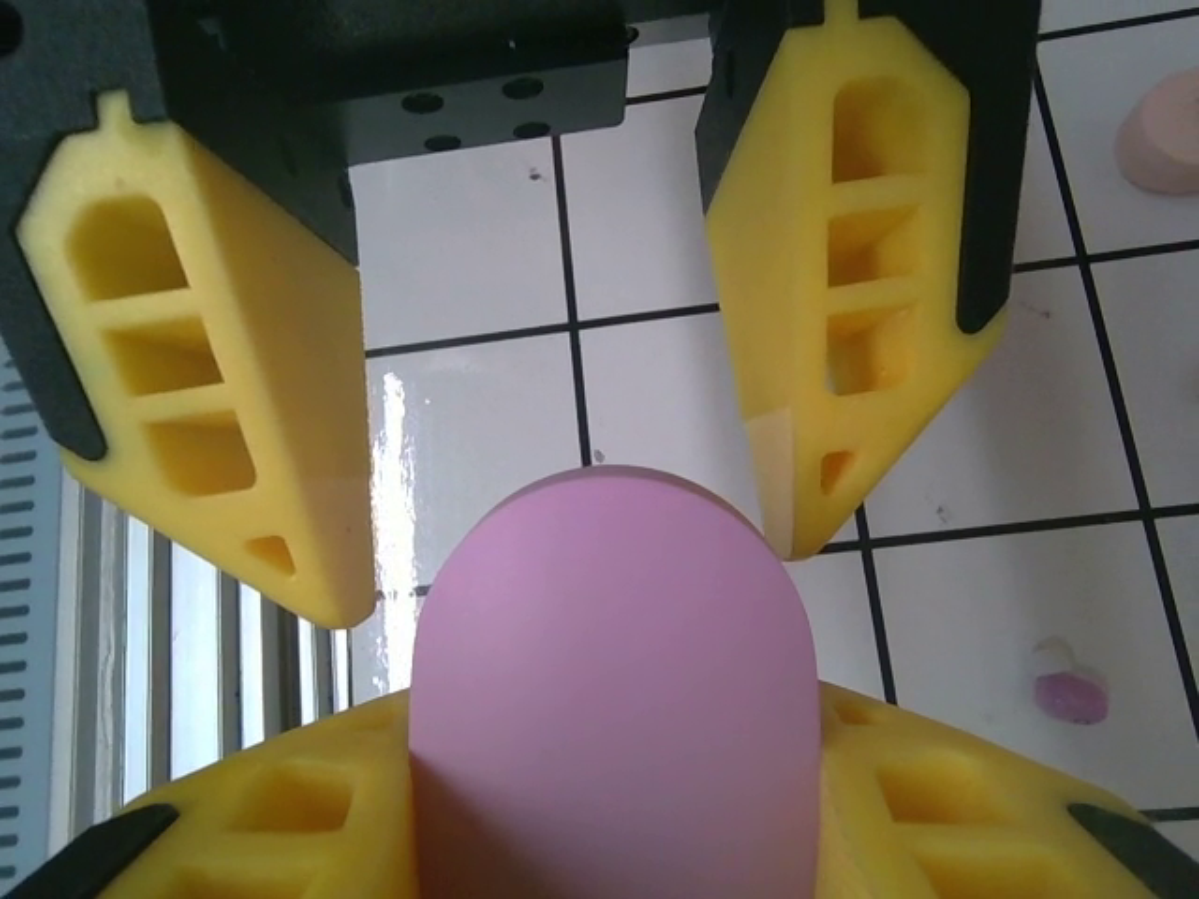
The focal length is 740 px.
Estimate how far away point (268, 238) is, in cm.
8.8
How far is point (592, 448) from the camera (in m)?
0.291
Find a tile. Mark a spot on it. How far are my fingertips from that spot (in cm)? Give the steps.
Where the fingertips would meet: at (615, 730), depth ≈ 9.3 cm
Tile: at (967, 604), depth ≈ 26.4 cm
Forward = object depth - fingertip depth = 26.4 - 9.3 = 17.1 cm
Right of the fingertips ≈ 13.1 cm
Down from the fingertips ≈ 1.8 cm
Total distance = sqrt(forward^2 + right^2 + down^2) = sqrt(17.1^2 + 13.1^2 + 1.8^2) = 21.6 cm
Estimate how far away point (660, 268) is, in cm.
30.3
